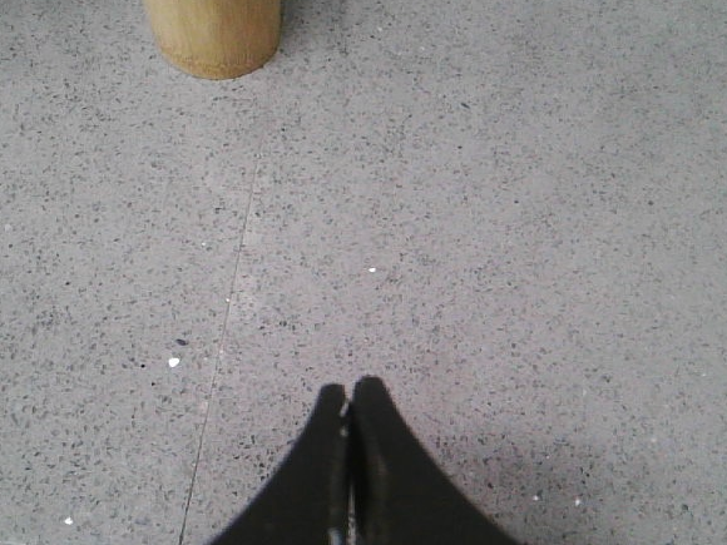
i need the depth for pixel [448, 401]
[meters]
~0.309 m

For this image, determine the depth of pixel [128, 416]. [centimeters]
~28.7 cm

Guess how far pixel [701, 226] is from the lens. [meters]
~0.373 m

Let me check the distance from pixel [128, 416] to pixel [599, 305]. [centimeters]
~24.9 cm

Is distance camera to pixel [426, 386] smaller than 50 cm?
Yes

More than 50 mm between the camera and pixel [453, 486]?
Yes

